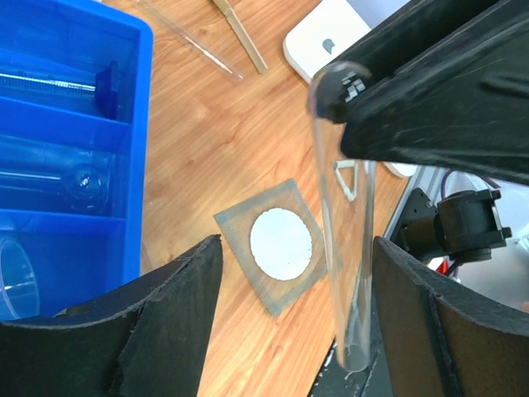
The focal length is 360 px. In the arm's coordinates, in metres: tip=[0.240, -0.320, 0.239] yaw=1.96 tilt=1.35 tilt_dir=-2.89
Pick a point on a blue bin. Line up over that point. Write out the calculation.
Blue bin: at (48, 58)
Going straight down, the gripper lands at: (295, 243)
Error right in the picture ≈ -0.139 m
Error up in the picture ≈ 0.199 m
Picture right, in the arm's axes = (cos(yaw), sin(yaw)) = (cos(1.96), sin(1.96)) = (-0.379, 0.925)
Picture up, in the arm's axes = (-sin(yaw), cos(yaw)) = (-0.925, -0.379)
Move = error right × picture right + error up × picture up = -0.139 × (-0.379, 0.925) + 0.199 × (-0.925, -0.379) = (-0.131, -0.204) m
New position = tip + move = (0.240, -0.320) + (-0.131, -0.204) = (0.109, -0.524) m
Length of the move = √((-0.131)² + (-0.204)²) = 0.242 m
Lined up to begin with (within 0.02 m)? 0.242 ≥ 0.02, so no
